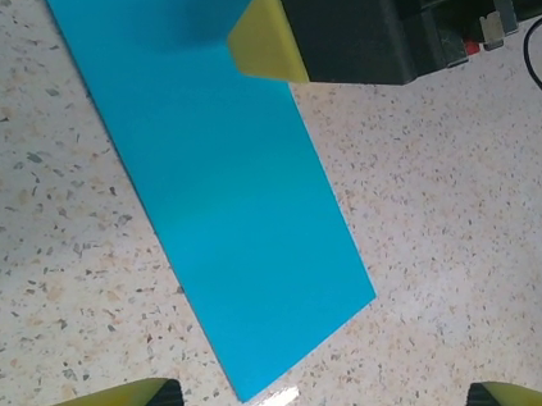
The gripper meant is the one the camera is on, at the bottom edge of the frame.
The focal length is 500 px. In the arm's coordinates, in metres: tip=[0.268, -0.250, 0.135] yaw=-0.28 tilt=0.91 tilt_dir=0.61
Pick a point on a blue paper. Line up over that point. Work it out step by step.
Blue paper: at (213, 144)
Spot straight below the gripper: (120, 357)
Error right in the picture ~ 0.033 m
Error up in the picture ~ 0.093 m
Picture right, in the arm's axes = (cos(yaw), sin(yaw)) = (cos(-0.28), sin(-0.28)) = (0.961, -0.276)
Picture up, in the arm's axes = (-sin(yaw), cos(yaw)) = (0.276, 0.961)
Move = error right * picture right + error up * picture up = 0.033 * (0.961, -0.276) + 0.093 * (0.276, 0.961) = (0.057, 0.080) m
Goal = tip + move = (0.268, -0.250) + (0.057, 0.080) = (0.325, -0.170) m
Distance to move = sqrt(0.057**2 + 0.080**2) = 0.098 m
Already lined up (within 0.02 m)? 0.098 >= 0.02, so no
